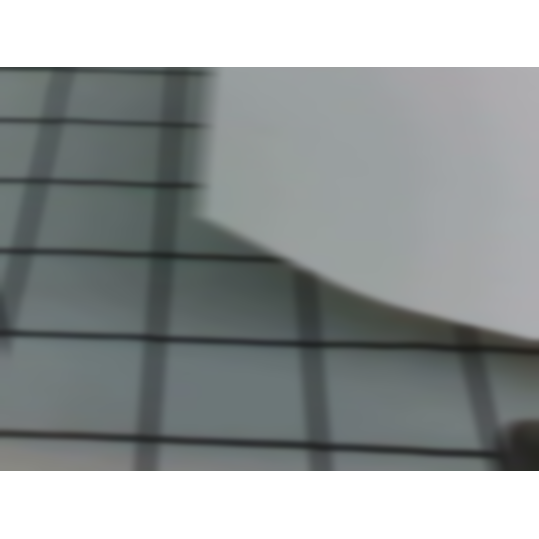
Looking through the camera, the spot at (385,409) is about 348 mm away.
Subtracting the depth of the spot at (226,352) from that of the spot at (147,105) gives 100 mm.
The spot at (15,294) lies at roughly 367 mm from the camera.
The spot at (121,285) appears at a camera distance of 376 mm.
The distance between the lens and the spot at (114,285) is 376 mm.
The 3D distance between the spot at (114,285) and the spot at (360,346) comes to 87 mm.
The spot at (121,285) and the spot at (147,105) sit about 112 mm from each other.
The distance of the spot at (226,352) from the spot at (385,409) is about 54 mm.
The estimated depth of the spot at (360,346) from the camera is 366 mm.
